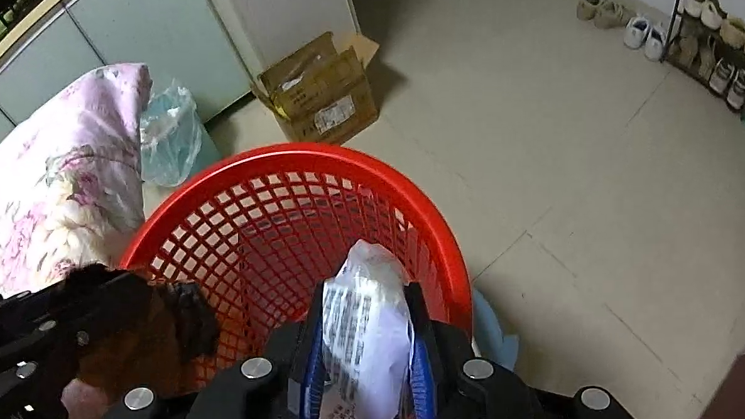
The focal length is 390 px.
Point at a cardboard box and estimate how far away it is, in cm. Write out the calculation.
Location: (316, 95)
Edges: (278, 122), (366, 67)
Size in the image = √((366 − 278)² + (122 − 67)²) = 104 px
True size ≈ 28.0 cm
Distance = focal length × true size / size in the image = 390 × 28.0 / 104 = 105.0 cm
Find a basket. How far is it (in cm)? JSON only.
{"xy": [268, 222], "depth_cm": 26.0}
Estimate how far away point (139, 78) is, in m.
0.411
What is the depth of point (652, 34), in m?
1.042
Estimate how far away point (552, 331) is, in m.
0.720
